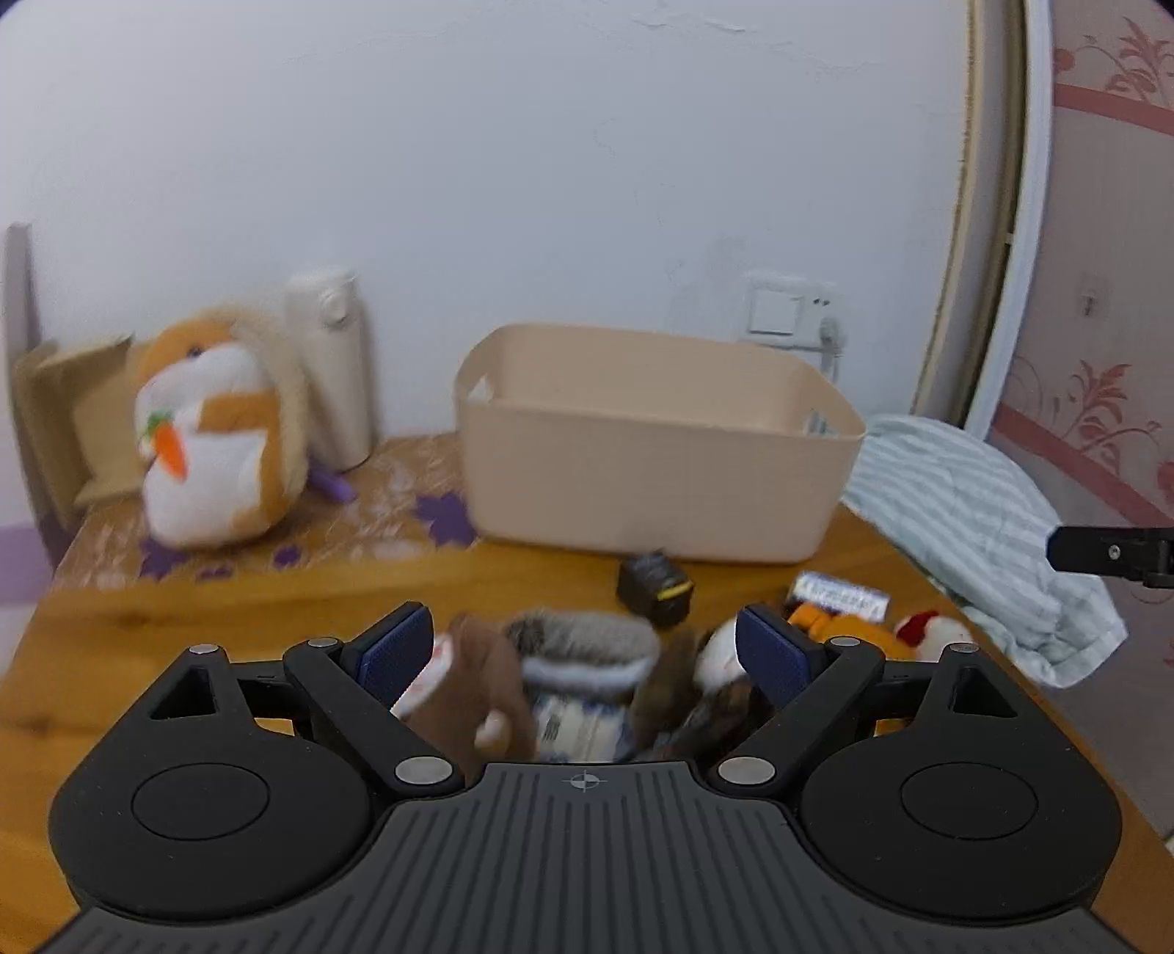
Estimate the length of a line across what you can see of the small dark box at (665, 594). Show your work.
Physical size ≈ 5.2 cm
Edges: (620, 565), (690, 610)
Size in pixels = sqrt((690 - 620)^2 + (610 - 565)^2) = 83 px
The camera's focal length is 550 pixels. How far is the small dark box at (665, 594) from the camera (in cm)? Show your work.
Distance from the camera = focal length * physical size / size in pixels = 550 * 5.2 / 83 = 34.5 cm
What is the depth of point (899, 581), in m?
0.394
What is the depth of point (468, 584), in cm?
36.2
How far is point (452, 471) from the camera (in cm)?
48.6
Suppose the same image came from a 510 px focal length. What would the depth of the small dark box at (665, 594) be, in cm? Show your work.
Distance from the camera = focal length * physical size / size in pixels = 510 * 5.2 / 83 = 32.0 cm
